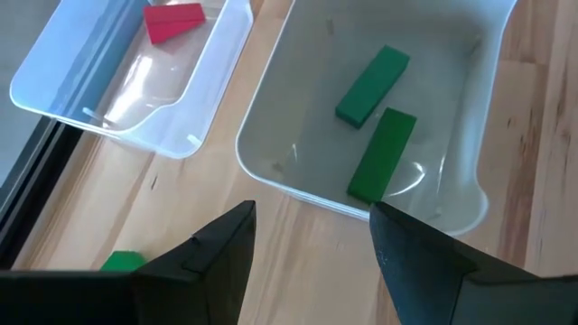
Starting above the red block at (169, 19), does the gripper need to move left in the image to reach the green block at (380, 76)?

no

If the photo were flipped horizontally, which side would the red block at (169, 19) be on, right or left?

right

To crop the green block at (380, 76) out of the photo while keeping the red block at (169, 19), which edge should you trim from: top or bottom?

bottom

